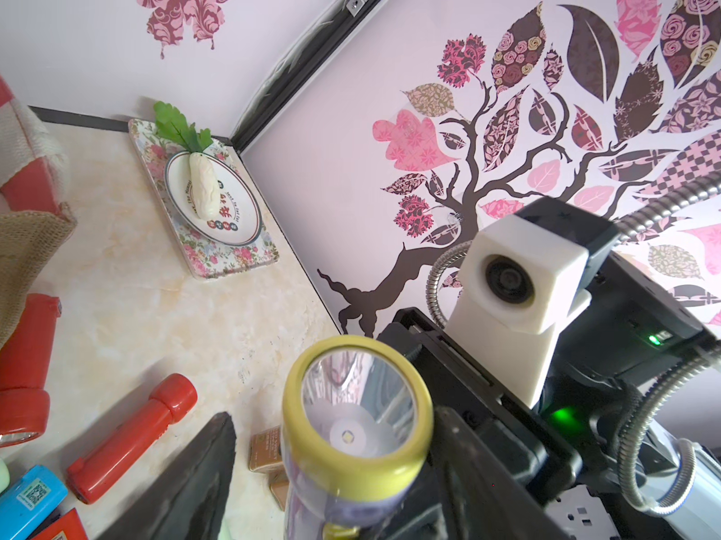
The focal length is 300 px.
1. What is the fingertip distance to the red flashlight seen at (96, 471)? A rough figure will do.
My estimate: 0.29 metres.
